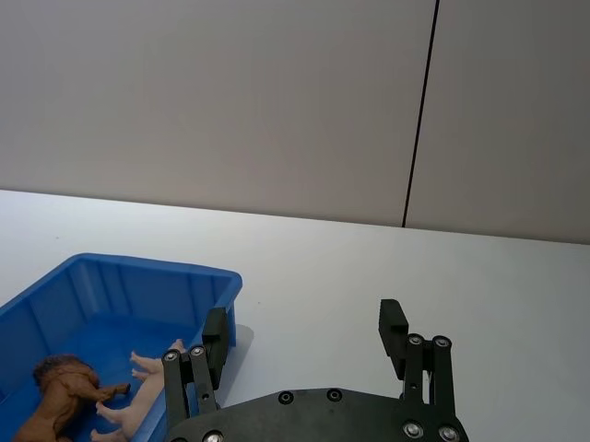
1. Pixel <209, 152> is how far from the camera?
57.1 centimeters
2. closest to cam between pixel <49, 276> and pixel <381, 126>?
Pixel <49, 276>
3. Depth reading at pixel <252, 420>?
10.9 centimeters
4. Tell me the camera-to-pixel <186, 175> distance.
59.8 centimeters
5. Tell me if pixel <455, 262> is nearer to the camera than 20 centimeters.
Nope
